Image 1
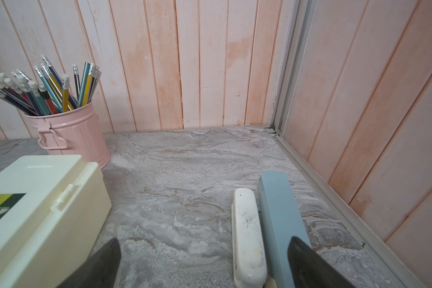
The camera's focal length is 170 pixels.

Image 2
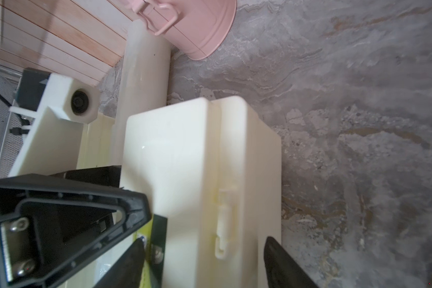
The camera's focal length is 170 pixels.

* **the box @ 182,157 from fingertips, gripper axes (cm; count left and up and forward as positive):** (1.3, 4.3, 1.8)
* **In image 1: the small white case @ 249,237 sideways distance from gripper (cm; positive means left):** -4.6
